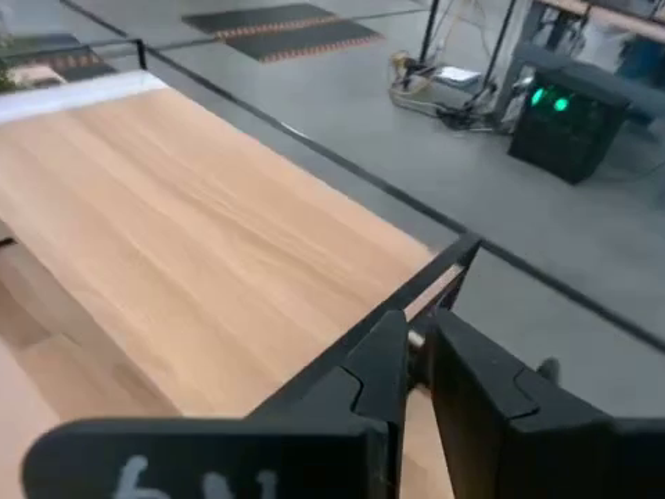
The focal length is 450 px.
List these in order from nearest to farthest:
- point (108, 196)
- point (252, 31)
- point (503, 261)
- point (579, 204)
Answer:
1. point (108, 196)
2. point (503, 261)
3. point (579, 204)
4. point (252, 31)

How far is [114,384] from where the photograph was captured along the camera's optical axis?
1.254 feet

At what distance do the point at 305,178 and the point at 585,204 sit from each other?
242.8cm

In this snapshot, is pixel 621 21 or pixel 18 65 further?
pixel 621 21

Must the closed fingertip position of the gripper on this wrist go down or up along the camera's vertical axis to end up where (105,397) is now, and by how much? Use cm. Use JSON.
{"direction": "down", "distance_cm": 9.9}

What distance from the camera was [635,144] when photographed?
9.959 ft

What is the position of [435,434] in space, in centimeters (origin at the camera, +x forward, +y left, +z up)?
(37.0, -8.7, -15.6)

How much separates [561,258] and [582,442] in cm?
216.2

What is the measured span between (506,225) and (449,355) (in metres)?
2.184

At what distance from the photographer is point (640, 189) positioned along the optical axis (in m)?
2.557

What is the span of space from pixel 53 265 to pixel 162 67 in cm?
316.1

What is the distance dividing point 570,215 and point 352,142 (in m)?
1.250

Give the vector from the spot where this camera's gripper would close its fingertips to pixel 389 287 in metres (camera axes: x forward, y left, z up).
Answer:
(0.179, -0.017, -0.005)

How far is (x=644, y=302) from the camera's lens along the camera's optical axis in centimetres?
177.2

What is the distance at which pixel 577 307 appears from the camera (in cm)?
171.5

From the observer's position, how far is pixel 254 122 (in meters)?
2.610

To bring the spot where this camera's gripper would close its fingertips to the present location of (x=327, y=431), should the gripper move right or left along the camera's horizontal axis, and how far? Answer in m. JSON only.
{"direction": "left", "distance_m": 0.021}

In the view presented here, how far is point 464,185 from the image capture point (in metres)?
2.353

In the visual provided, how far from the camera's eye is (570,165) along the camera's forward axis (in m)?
2.525

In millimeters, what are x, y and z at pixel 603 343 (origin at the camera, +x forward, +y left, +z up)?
(1578, -1010, -349)

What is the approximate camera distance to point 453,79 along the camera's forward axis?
328.1cm

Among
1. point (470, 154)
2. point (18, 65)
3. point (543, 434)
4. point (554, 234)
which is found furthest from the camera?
point (470, 154)

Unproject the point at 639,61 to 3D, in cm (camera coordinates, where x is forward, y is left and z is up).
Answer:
(256.6, -187.6, 115.1)

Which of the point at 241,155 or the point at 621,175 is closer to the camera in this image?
the point at 241,155

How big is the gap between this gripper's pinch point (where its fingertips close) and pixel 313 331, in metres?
0.152

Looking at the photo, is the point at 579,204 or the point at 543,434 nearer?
the point at 543,434

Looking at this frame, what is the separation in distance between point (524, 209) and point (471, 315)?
2.951ft
